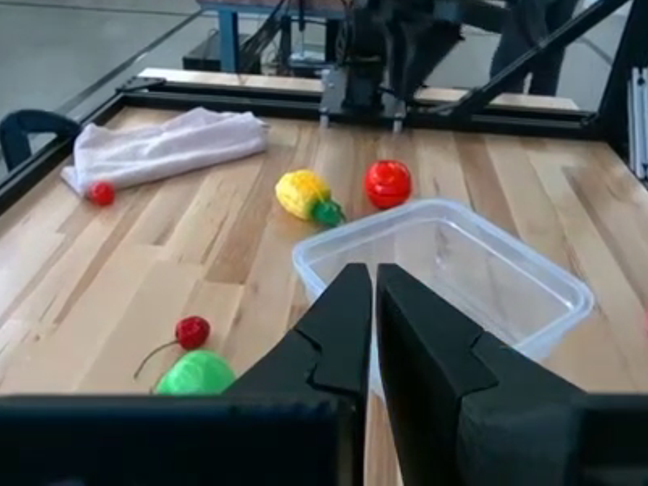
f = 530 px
what correction lines the end effector up with the container at (521, 297)? horizontal and vertical
[millimetres]
=> right: 140 mm; down: 163 mm
Along the approach vector, what's the offset from the TCP to the container at (521, 297)? [millimetres]
=> 274 mm
